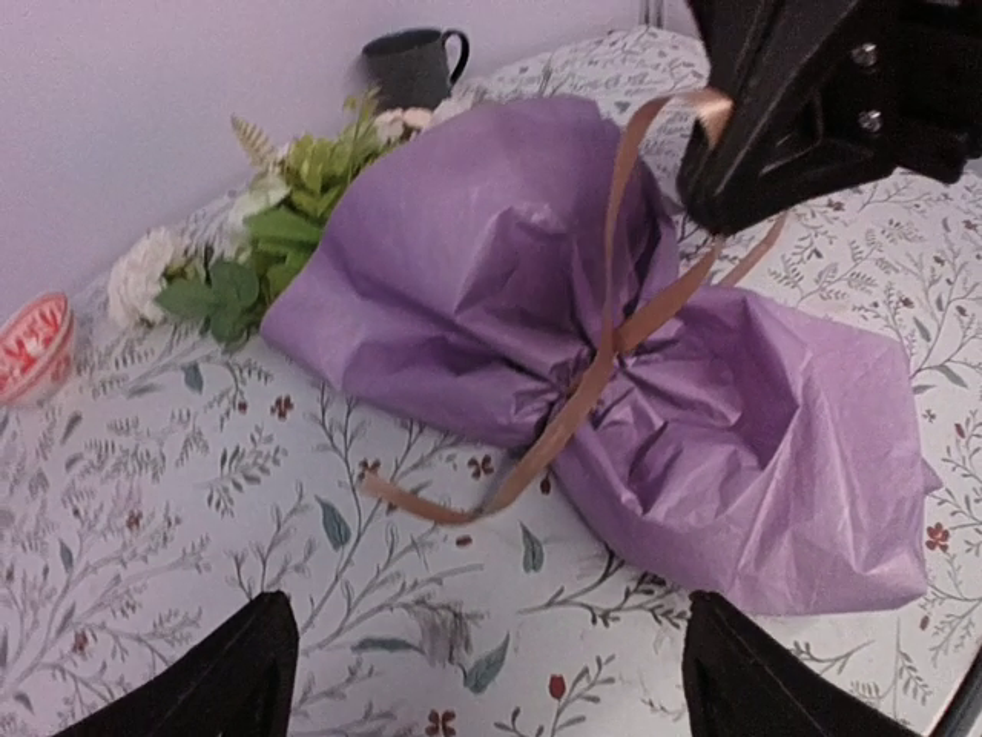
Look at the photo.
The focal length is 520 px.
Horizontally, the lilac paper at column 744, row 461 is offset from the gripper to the right.
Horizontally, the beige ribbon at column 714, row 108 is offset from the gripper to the right.
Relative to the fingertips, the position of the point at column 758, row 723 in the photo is lower.
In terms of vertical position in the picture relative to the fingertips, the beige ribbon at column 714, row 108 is further up.
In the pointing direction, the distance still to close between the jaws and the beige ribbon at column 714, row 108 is 5.3 cm.
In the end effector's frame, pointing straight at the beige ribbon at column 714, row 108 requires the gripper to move up.
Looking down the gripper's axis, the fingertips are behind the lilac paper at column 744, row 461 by 8.2 cm.
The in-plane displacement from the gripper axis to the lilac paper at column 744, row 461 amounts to 9.6 cm to the right and 2.3 cm down.
